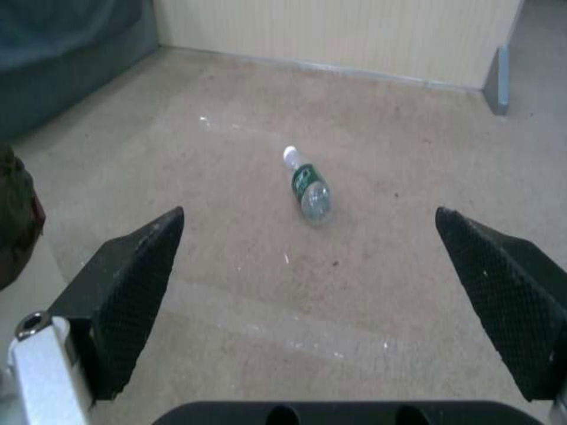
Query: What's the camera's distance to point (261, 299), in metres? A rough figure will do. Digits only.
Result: 0.44
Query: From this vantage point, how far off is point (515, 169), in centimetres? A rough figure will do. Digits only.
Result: 69
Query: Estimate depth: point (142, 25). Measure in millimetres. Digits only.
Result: 1084
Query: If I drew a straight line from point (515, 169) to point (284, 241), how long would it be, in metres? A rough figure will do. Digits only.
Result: 0.59
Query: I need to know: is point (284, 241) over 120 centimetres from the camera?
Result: No
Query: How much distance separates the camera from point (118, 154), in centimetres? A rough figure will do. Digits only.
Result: 70
